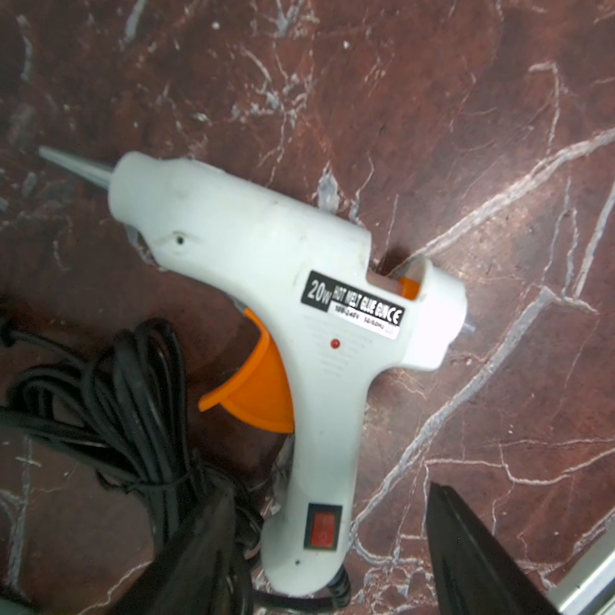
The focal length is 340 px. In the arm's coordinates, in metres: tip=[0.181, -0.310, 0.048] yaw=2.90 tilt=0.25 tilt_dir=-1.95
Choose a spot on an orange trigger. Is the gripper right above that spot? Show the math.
Orange trigger: pixel (263, 385)
Going straight down, the gripper lands at: (328, 473)
Offset right in the image ≈ -0.020 m
Offset up in the image ≈ 0.023 m
Image right, in the arm's axes = (cos(yaw), sin(yaw)) = (cos(2.90), sin(2.90)) = (-0.971, 0.239)
Image up, in the arm's axes = (-sin(yaw), cos(yaw)) = (-0.239, -0.971)
Move = offset right * image right + offset up * image up = -0.020 * (-0.971, 0.239) + 0.023 * (-0.239, -0.971) = (0.014, -0.027) m
Target = tip + move = (0.181, -0.310) + (0.014, -0.027) = (0.195, -0.337) m
Distance to move = sqrt(0.014^2 + (-0.027)^2) = 0.030 m
Lined up (within 0.02 m)? 0.030 >= 0.02, so no
